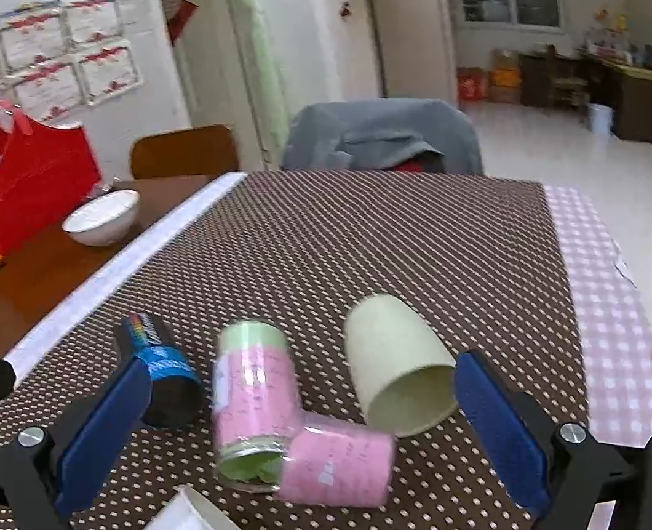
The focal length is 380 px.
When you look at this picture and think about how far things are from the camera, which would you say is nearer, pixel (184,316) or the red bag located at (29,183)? pixel (184,316)
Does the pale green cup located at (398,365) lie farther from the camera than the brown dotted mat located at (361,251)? no
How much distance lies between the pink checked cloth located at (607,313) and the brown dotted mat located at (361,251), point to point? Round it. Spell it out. twelve inches
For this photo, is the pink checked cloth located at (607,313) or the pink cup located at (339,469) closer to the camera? the pink cup
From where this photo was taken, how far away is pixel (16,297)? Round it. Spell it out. twenty-one inches
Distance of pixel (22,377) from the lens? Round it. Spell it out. fourteen inches
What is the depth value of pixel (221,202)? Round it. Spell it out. twenty-eight inches
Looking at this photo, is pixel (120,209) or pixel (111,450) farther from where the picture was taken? pixel (120,209)
